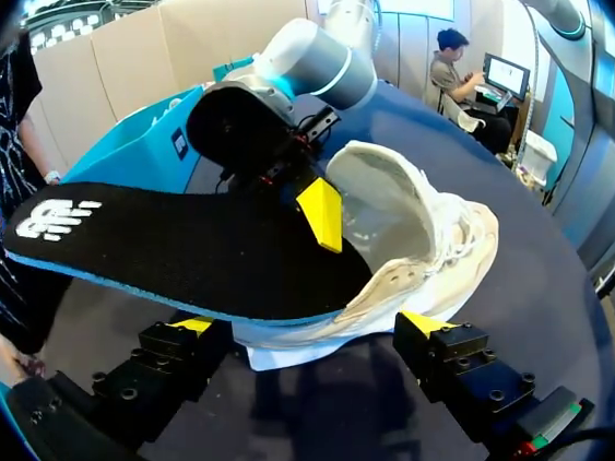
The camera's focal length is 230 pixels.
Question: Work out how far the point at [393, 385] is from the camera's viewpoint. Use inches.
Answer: 6 inches

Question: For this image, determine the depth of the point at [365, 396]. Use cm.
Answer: 15 centimeters

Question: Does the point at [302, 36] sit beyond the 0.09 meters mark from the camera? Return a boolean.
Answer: True

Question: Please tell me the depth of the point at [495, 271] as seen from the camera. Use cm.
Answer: 21 centimeters

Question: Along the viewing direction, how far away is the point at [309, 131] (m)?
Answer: 0.17 meters

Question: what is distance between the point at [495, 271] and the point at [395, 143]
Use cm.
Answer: 31 centimeters

